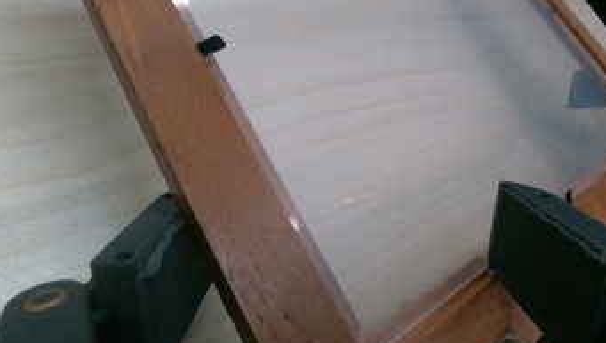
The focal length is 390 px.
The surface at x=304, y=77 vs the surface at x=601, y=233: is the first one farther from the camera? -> yes
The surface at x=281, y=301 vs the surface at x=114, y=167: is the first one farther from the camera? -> no
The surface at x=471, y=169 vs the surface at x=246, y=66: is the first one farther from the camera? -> yes
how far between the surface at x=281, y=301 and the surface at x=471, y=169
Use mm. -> 155 mm
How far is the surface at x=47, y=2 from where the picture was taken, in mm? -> 131 mm
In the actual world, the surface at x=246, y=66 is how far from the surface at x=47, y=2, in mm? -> 69 mm
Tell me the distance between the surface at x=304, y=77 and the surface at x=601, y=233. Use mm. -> 125 mm
